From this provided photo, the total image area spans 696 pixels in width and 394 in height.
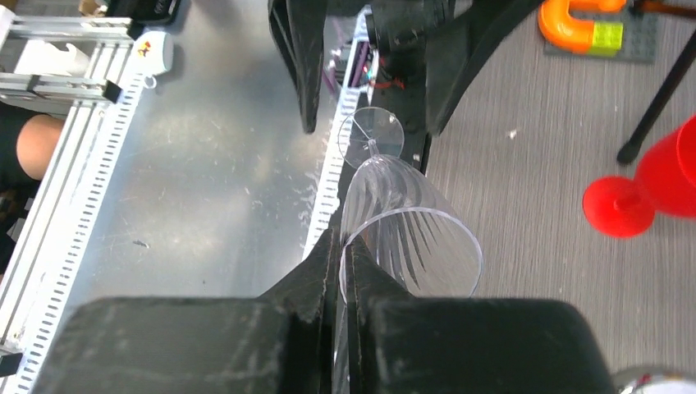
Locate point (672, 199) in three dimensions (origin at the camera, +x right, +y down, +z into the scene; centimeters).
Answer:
(26.0, 0.1, 28.3)

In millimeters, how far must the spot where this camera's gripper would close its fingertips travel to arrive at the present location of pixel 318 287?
64

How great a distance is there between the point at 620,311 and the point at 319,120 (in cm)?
43.3

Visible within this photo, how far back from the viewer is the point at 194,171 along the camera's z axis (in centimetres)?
52.4

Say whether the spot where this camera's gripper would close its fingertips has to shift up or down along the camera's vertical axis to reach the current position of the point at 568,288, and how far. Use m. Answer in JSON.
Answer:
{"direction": "down", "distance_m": 0.086}

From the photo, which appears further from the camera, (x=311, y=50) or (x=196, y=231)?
(x=196, y=231)

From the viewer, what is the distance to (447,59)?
0.791 ft

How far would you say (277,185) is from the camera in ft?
1.62

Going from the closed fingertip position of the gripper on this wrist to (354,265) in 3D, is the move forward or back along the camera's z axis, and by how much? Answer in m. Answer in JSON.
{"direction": "back", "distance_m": 0.048}

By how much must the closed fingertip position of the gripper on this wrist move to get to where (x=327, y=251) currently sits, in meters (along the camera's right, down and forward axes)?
(-0.004, 0.000, -0.035)

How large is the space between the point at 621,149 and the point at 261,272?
0.47 metres

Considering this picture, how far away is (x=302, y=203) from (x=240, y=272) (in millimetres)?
125

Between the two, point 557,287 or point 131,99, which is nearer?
point 557,287

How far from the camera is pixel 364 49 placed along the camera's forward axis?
0.53 m

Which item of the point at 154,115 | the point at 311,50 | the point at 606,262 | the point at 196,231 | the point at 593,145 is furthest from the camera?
the point at 154,115

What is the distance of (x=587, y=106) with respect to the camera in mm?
446

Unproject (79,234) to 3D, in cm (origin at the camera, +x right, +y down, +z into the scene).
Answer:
(-41.3, 5.5, 53.6)

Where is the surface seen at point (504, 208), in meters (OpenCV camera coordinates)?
(0.190, 0.013, 0.435)

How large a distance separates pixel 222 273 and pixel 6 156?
22.18 inches

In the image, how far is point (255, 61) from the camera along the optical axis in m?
0.55

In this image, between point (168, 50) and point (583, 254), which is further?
point (168, 50)

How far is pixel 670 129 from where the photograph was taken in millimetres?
422

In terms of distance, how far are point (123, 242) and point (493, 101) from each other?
22.09 inches

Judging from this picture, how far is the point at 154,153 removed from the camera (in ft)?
1.79

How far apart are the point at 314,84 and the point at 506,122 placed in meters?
0.34

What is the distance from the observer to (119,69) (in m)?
0.60

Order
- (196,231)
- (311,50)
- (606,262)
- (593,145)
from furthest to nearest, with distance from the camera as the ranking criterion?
(196,231) > (593,145) > (606,262) > (311,50)
